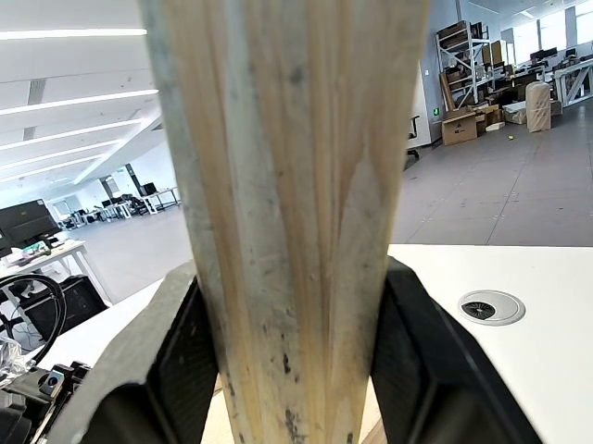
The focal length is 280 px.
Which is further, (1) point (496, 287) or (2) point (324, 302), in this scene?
(1) point (496, 287)

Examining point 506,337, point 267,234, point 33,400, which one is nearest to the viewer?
point 267,234

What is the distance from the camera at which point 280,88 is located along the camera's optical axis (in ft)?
0.160

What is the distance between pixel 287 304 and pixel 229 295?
0.045 ft

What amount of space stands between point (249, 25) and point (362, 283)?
0.052 m

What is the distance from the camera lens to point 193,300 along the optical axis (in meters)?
0.065

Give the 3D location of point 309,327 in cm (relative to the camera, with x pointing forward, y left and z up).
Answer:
(6.4, -0.4, -2.0)

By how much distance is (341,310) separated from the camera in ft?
0.207

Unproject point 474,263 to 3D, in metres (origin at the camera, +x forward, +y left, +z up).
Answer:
(0.371, -0.238, -0.031)

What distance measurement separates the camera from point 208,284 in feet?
0.212

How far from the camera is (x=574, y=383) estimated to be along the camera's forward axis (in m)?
0.203

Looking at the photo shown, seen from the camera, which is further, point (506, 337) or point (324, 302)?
point (506, 337)

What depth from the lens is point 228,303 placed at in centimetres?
6.5

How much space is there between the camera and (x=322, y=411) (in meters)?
0.075

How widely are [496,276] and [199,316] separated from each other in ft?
1.237

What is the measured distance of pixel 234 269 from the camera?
6.1 cm

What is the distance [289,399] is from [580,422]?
0.232 meters
